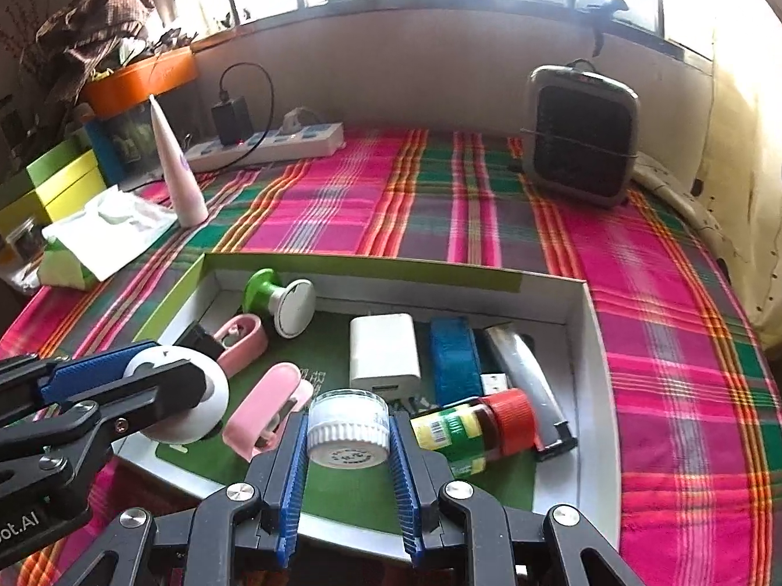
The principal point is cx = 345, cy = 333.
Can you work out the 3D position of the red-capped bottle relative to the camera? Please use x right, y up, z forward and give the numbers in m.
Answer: [0.049, -0.035, 0.125]
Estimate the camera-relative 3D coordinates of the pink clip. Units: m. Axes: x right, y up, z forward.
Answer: [-0.036, -0.033, 0.153]
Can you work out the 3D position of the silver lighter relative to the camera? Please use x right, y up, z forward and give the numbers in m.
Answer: [0.089, -0.020, 0.158]
